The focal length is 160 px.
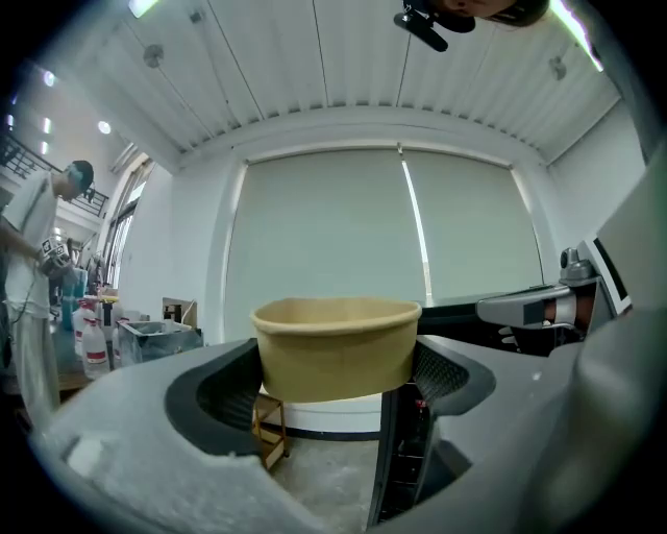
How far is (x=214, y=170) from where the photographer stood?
134.6cm

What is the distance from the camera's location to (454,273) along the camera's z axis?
1.156 m

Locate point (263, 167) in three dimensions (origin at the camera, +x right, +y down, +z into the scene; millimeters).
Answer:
(-818, -1097, 1523)

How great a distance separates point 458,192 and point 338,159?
128.6 cm

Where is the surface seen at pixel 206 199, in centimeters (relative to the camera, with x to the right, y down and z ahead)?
(-129.6, -65.2, 126.0)

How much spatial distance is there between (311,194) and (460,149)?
1.826 meters

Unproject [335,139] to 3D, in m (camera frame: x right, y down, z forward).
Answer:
(-0.006, -1.313, 1.396)

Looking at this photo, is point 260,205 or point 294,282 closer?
point 294,282

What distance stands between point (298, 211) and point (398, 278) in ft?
3.425

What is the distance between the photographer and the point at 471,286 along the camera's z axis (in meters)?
1.122

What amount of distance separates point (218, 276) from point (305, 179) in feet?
4.039

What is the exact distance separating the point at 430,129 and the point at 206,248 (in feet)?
8.273

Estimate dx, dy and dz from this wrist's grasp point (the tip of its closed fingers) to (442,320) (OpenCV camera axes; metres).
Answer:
(0.185, 0.049, 0.135)

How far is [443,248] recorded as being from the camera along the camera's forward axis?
1203 millimetres

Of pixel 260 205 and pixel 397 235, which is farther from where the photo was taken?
pixel 260 205

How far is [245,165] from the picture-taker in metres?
1.535

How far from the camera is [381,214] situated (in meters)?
1.304

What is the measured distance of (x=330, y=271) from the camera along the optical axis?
49.10 inches

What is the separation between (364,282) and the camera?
121.2cm

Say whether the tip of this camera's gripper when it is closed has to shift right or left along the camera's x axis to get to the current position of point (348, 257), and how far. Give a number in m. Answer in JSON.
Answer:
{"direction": "right", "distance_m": 0.096}

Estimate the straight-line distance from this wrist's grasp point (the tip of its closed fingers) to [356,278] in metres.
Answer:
1.123

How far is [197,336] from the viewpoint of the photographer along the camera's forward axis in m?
0.919

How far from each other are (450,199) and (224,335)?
250.5 centimetres

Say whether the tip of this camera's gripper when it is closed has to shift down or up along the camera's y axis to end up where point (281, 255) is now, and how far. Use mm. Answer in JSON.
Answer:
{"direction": "up", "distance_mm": 134}
